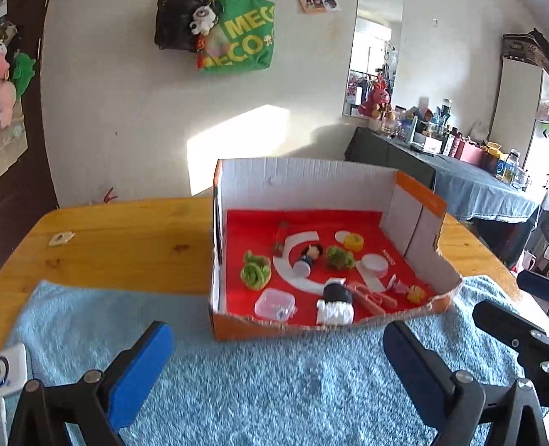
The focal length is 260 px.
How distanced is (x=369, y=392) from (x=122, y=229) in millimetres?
416

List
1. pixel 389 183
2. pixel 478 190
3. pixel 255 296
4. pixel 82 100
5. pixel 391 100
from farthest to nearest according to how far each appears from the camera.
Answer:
pixel 391 100 → pixel 82 100 → pixel 478 190 → pixel 389 183 → pixel 255 296

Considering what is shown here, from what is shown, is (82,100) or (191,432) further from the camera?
(82,100)

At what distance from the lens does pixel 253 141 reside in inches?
57.71

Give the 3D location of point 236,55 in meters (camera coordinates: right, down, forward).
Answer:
(-0.171, -0.758, 0.957)

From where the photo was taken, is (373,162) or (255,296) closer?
(255,296)

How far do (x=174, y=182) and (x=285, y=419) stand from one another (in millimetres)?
1517

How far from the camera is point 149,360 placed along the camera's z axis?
0.259 feet

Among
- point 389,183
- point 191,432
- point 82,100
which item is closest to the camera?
point 191,432

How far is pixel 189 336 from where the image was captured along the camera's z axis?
219 millimetres

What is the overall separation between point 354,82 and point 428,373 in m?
1.685

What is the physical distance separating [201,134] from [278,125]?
0.457m

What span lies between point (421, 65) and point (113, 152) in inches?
82.74

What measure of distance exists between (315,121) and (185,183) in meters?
0.881

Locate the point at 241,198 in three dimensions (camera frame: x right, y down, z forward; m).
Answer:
(-0.048, -0.036, 0.368)

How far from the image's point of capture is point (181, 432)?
136 millimetres

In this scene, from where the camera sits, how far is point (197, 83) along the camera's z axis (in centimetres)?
124.6

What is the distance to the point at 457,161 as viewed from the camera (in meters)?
1.151

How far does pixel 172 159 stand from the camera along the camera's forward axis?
1.413 m

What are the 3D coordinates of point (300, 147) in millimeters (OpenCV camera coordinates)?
(159, -470, 1536)

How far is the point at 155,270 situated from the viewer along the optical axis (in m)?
0.298

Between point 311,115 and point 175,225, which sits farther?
point 311,115

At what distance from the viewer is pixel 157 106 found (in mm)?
1250
